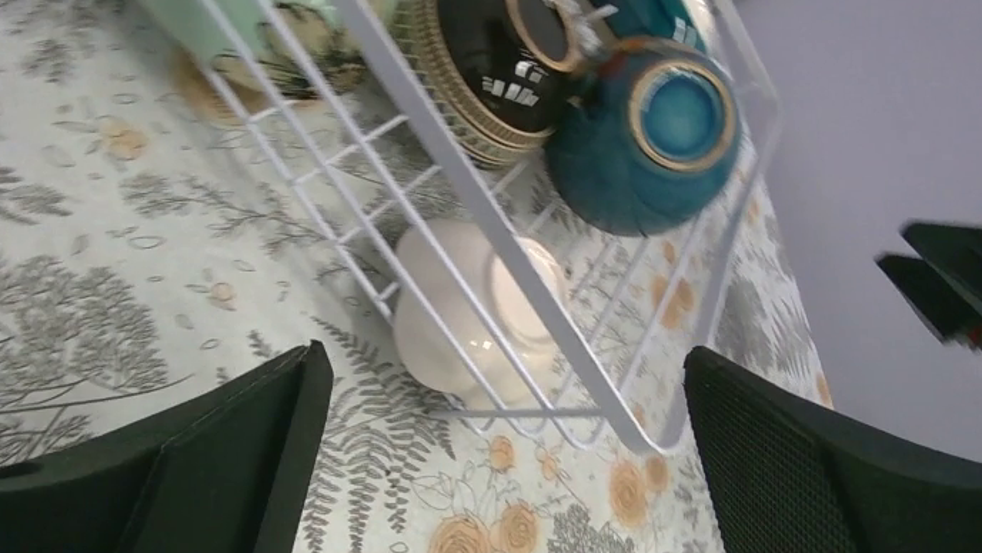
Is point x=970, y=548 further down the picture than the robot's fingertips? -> Yep.
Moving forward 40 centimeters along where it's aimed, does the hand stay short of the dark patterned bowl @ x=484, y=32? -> Nope.
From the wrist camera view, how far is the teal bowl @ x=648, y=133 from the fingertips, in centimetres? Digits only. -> 21.8
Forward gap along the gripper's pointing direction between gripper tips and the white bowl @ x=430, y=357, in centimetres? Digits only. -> 5.7
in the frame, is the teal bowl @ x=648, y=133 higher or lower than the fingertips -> Higher.
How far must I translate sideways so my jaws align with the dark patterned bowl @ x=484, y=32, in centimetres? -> left by 1.1
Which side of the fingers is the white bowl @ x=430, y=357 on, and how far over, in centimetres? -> left by 3.2
